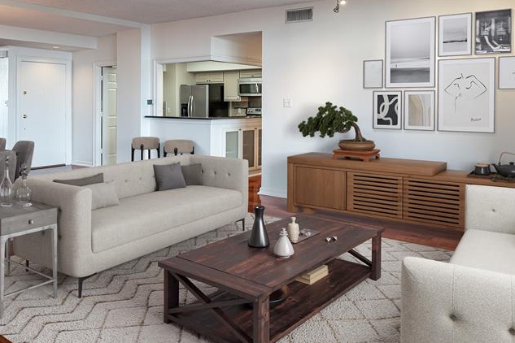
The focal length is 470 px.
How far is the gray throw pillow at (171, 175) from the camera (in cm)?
456.6
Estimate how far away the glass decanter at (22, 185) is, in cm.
306.8
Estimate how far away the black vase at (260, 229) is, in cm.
299.4
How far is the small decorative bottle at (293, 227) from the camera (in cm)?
316.4
